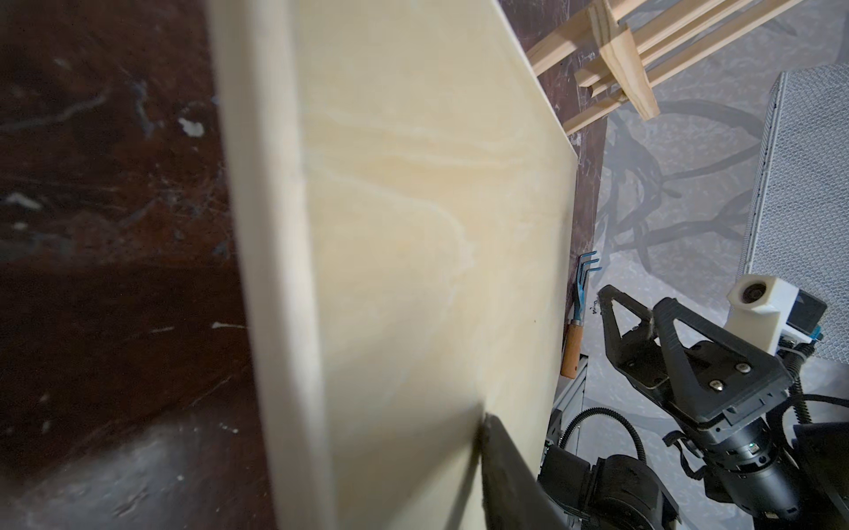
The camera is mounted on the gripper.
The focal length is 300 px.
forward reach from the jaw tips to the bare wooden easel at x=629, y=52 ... 14.7cm
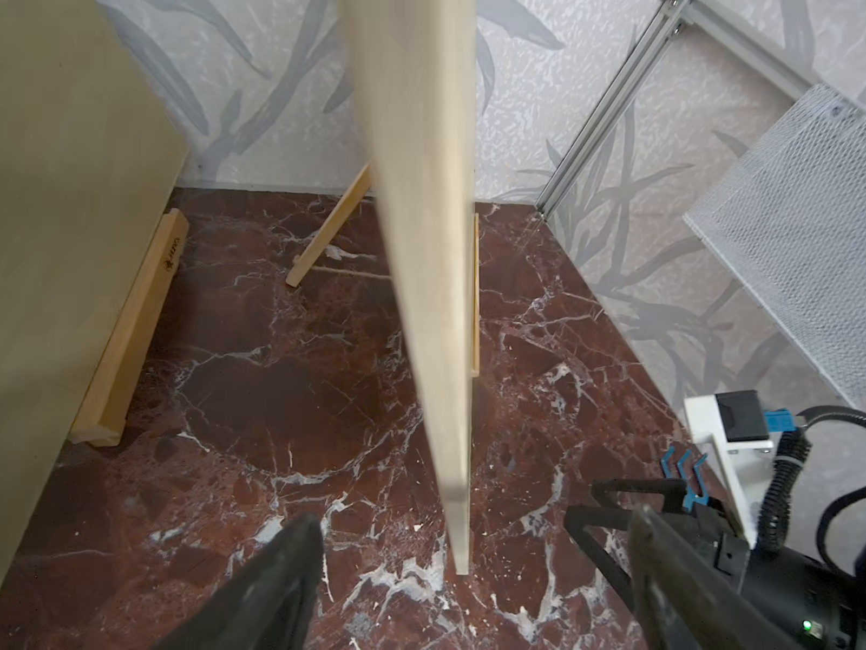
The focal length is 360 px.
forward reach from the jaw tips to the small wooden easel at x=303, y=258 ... 31.1cm
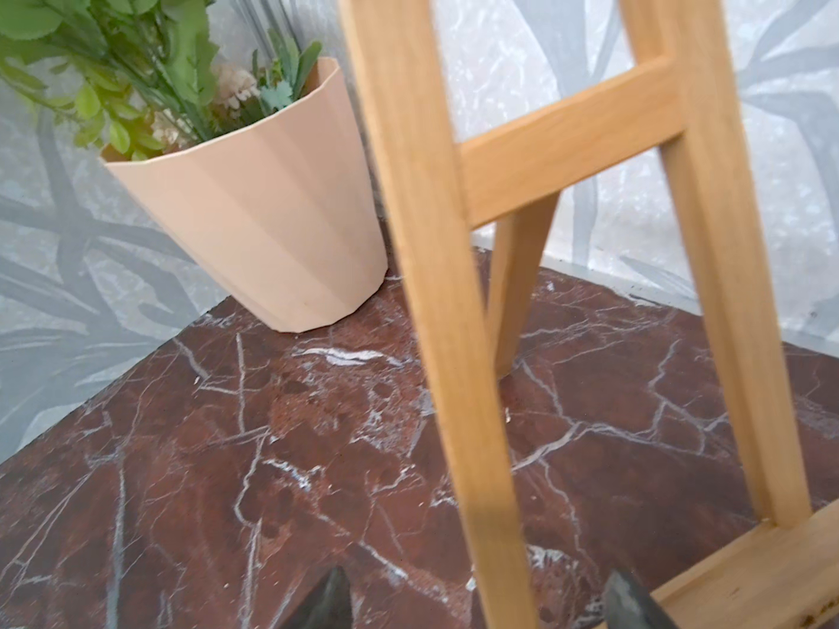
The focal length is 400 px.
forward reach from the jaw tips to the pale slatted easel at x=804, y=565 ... 5.1cm
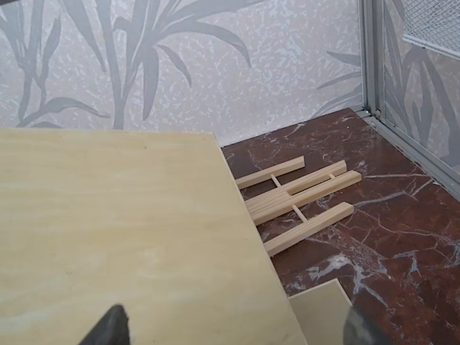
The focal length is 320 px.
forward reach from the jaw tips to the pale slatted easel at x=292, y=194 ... 34.2cm
